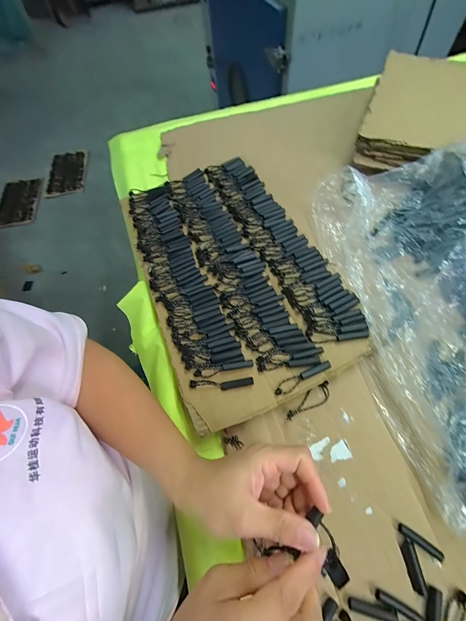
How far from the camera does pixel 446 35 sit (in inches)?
32.47

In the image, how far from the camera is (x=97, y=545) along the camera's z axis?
19.6 cm

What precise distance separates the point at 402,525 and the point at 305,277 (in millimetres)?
285

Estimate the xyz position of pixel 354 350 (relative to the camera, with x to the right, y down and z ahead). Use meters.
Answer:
(0.145, 0.048, 0.324)

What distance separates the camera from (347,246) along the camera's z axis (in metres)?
0.392

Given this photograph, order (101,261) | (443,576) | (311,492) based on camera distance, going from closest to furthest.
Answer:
(311,492) < (443,576) < (101,261)

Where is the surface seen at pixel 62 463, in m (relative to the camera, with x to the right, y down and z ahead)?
(-0.124, 0.112, 0.198)

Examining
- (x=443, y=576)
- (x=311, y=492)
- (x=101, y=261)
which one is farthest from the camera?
(x=101, y=261)

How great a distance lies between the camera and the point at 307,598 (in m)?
0.180

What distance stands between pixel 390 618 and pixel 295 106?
81.1 centimetres

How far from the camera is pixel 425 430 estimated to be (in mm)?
283

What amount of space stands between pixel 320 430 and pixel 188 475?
16.0 cm

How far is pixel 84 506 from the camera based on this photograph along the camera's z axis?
0.647 feet

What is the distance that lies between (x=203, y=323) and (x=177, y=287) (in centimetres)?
7.3

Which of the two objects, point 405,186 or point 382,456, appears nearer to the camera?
point 382,456

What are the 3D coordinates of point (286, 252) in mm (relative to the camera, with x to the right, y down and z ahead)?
(80, -85, 400)

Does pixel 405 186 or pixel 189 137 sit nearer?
pixel 405 186

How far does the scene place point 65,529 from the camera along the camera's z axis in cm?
18.5

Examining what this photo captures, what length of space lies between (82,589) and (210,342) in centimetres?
23.1

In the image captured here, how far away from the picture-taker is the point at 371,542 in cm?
26.0

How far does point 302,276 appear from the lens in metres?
0.378

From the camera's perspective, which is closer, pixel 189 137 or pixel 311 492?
pixel 311 492

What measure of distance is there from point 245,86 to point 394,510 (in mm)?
1358
